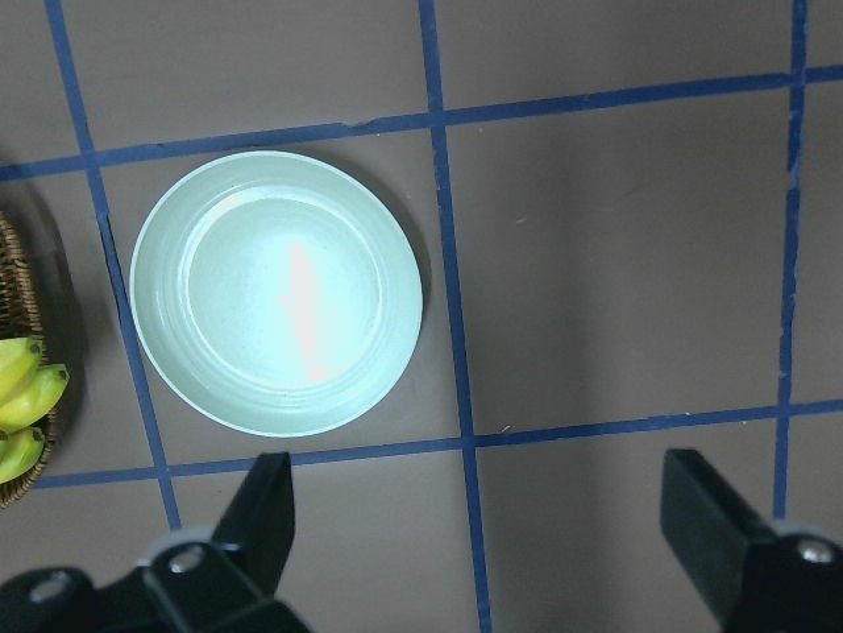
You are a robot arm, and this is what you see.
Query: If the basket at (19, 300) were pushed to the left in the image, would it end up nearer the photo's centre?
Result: No.
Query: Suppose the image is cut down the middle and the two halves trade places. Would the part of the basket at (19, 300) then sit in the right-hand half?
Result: Yes.
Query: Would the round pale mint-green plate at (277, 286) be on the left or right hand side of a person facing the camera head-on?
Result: Right.
